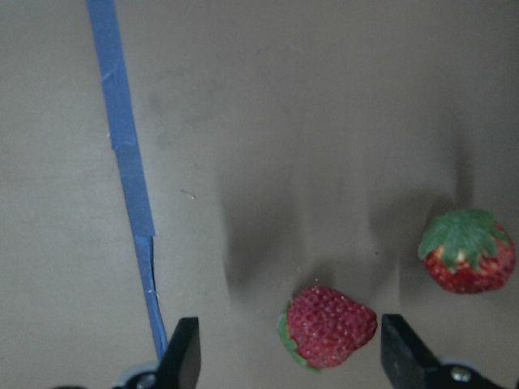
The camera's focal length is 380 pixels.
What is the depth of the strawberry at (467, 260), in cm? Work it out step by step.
True size ≈ 3.0 cm
Edge pixels: (467, 209), (467, 292)
Size in the image = 292 - 209 = 83 px
Depth = focal length * true size / size in the image = 380 * 3.0 / 83 = 13.7 cm
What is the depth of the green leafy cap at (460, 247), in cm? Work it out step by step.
True size ≈ 2.5 cm
Edge pixels: (450, 270), (477, 209)
Size in the image = sqrt((477 - 450)^2 + (270 - 209)^2) = 67 px
Depth = focal length * true size / size in the image = 380 * 2.5 / 67 = 14.2 cm
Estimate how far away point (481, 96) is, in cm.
13.8
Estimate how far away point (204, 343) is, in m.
0.178
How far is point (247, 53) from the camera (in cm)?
13.6
